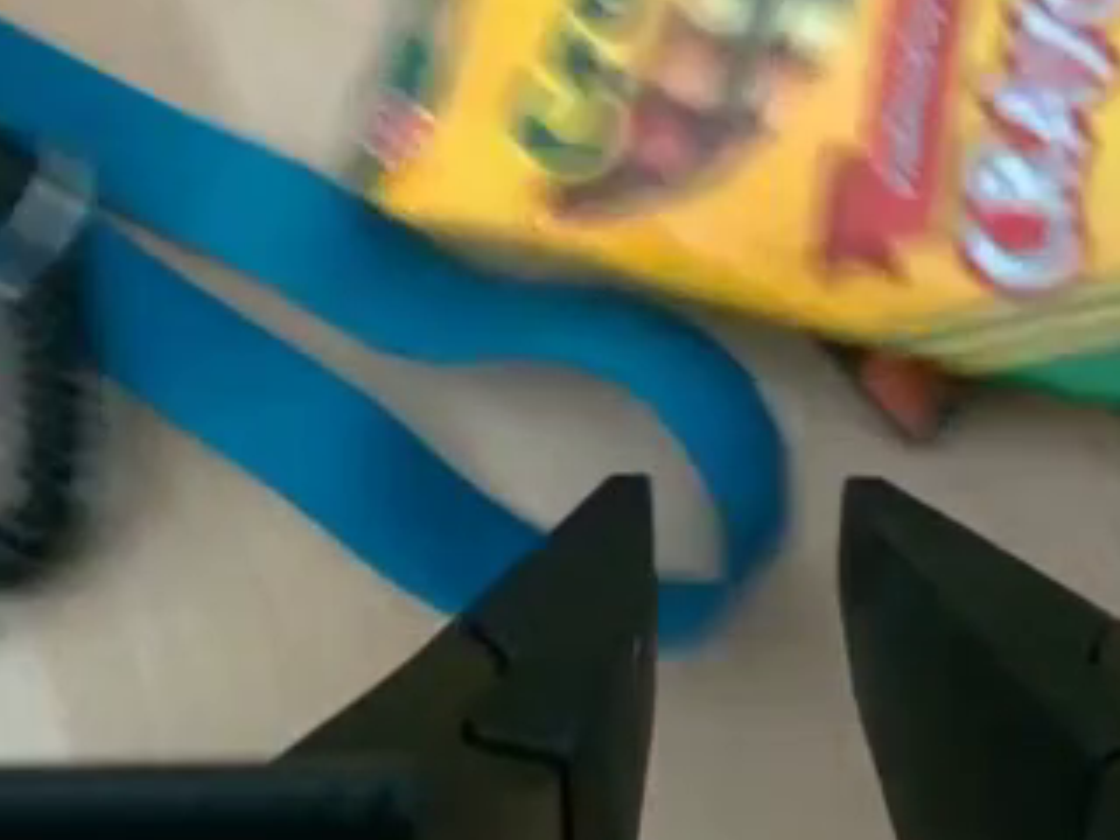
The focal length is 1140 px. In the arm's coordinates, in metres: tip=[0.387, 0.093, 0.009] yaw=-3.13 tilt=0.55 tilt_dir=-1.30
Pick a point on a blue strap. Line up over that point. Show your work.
Blue strap: at (295, 418)
Where the gripper would land: (774, 530)
Gap right in the image ≈ -0.057 m
Gap up in the image ≈ 0.013 m
Image right, in the arm's axes = (cos(yaw), sin(yaw)) = (cos(-3.13), sin(-3.13)) = (-1.000, -0.012)
Image up, in the arm's axes = (-sin(yaw), cos(yaw)) = (0.012, -1.000)
Move = gap right × image right + gap up × image up = -0.057 × (-1.000, -0.012) + 0.013 × (0.012, -1.000) = (0.057, -0.012) m
New position = tip + move = (0.387, 0.093) + (0.057, -0.012) = (0.444, 0.081) m
Length of the move = √(0.057² + (-0.012)²) = 0.058 m
Lined up before the move (within 0.02 m)? 0.058 ≥ 0.02, so no
